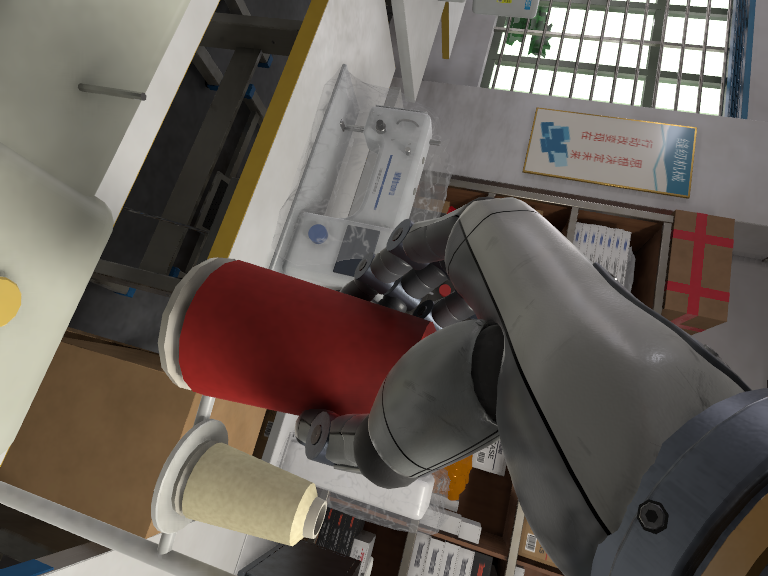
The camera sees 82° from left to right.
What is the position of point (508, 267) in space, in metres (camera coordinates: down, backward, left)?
(-0.005, -0.106, -0.030)

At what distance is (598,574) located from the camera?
0.218 feet

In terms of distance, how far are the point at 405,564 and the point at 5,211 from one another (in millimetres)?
2025

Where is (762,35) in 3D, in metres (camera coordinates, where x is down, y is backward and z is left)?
(-1.609, -2.832, -2.412)

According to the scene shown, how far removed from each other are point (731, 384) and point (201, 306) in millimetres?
167

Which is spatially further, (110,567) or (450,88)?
(450,88)

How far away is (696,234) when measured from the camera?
6.730ft

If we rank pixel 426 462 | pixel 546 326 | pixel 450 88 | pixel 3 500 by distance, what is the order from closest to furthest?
1. pixel 546 326
2. pixel 426 462
3. pixel 3 500
4. pixel 450 88

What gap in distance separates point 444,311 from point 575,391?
126 millimetres

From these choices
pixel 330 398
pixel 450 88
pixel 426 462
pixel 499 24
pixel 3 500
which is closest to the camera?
pixel 426 462

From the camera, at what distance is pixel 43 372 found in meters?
0.251

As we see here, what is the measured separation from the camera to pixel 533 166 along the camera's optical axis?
7.845 feet

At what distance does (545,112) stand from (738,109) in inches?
50.44

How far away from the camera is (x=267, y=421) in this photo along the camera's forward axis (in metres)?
2.122

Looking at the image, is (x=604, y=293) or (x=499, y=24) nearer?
(x=604, y=293)

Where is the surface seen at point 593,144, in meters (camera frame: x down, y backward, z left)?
(-0.768, -2.379, -1.121)

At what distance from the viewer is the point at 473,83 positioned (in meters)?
3.039

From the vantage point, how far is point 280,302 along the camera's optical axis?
0.178 m

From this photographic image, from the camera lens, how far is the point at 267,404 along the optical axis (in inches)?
7.16

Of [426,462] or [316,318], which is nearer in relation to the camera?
[426,462]

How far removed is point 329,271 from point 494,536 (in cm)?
177.4

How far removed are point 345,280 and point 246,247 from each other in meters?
0.226

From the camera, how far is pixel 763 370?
2.265 meters
